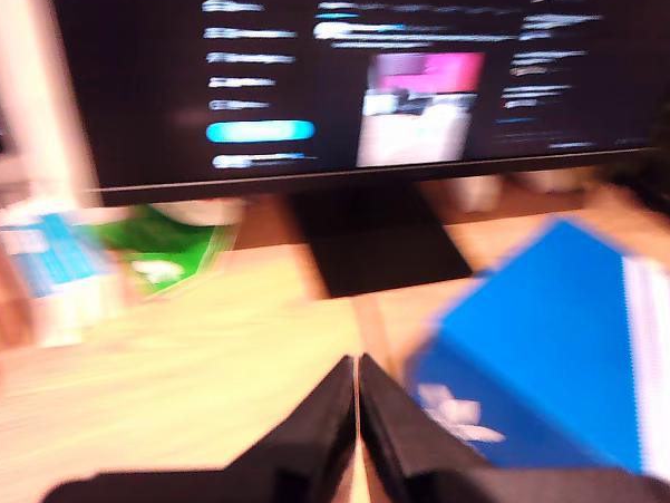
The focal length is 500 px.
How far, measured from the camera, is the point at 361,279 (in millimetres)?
518

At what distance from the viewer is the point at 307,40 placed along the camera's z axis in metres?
0.358

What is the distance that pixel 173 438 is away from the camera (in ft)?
1.239

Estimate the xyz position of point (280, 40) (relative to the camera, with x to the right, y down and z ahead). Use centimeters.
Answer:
(-3.7, -14.5, 35.3)

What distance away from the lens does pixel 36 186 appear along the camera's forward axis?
501 mm

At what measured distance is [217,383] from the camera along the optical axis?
416mm

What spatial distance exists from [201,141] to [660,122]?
439mm

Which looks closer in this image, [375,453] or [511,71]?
[375,453]

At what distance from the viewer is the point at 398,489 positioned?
7.8 cm

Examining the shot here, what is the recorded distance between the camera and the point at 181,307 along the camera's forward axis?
18.62 inches

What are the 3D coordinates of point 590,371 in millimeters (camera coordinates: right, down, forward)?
(161, 76, 316)

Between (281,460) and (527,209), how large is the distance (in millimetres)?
621

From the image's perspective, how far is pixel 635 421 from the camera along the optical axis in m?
0.293

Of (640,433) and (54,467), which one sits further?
(54,467)

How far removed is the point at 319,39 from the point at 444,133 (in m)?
0.141

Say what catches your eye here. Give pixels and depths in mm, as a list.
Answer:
- blue shoebox (543, 355): 323 mm

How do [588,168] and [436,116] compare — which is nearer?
[436,116]
